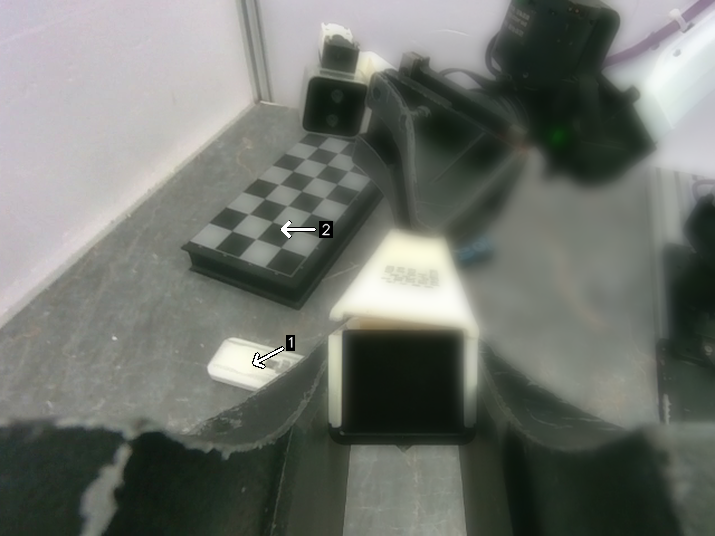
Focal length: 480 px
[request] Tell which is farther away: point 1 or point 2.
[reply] point 2
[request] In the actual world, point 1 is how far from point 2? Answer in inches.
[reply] 7.4 inches
